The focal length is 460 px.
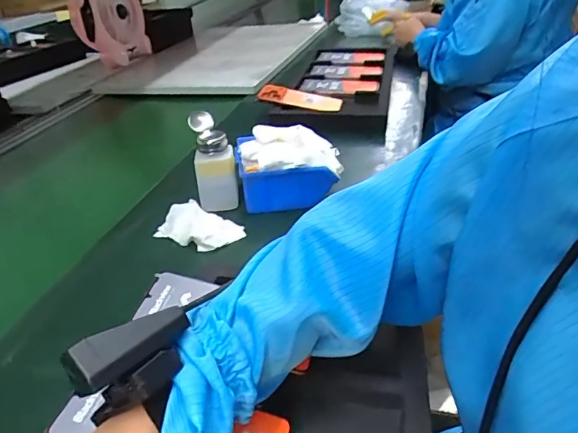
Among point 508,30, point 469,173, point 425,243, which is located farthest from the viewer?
point 508,30

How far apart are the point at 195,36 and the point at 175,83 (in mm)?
445

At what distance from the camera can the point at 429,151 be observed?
316mm

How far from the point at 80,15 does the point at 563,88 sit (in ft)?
4.09

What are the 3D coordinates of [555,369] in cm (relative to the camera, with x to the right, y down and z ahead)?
(13.0, 7.5, 23.1)

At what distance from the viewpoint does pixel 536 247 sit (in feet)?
0.85

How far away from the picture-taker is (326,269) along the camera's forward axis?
0.32 meters

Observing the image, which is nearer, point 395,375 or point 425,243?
point 425,243

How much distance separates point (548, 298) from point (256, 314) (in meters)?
0.17

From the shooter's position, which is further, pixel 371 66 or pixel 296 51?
pixel 296 51

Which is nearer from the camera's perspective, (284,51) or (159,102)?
(159,102)

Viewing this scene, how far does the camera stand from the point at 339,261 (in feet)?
1.05

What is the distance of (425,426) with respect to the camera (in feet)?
1.11

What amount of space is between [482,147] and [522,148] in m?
0.02

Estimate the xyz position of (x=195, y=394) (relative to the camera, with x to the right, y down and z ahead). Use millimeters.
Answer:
(-53, 102, 265)

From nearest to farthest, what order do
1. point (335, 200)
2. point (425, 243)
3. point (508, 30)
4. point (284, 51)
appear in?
point (425, 243), point (335, 200), point (508, 30), point (284, 51)

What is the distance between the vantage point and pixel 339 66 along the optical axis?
3.481 feet

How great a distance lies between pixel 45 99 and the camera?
106.5cm

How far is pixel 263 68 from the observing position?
1120 millimetres

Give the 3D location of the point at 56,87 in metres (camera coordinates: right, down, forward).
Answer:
(-0.566, -0.314, 1.114)

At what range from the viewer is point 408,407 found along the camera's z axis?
13.82 inches

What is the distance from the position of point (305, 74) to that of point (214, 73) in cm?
23.8

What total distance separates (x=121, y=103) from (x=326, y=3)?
72.4 cm
